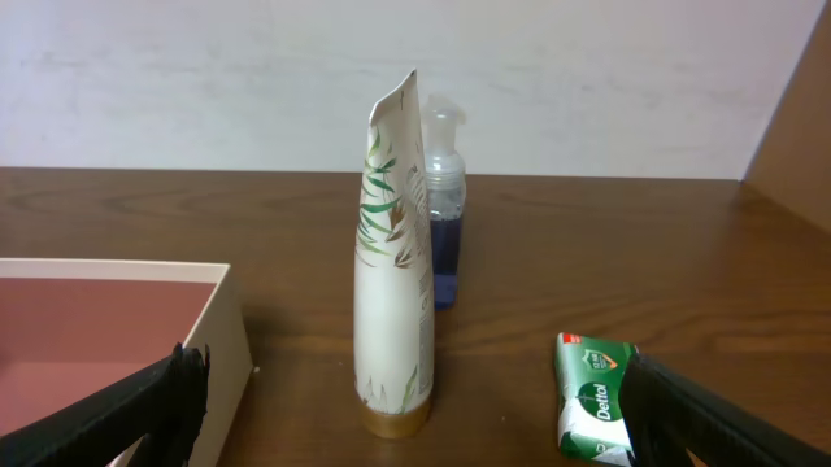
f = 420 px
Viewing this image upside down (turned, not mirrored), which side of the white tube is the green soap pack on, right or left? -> Left
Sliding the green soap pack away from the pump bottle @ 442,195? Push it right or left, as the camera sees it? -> Right
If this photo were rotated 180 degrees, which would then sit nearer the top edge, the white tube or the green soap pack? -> The green soap pack
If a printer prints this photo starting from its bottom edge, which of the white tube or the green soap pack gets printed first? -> The green soap pack
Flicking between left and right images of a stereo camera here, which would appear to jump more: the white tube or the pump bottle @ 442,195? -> The white tube
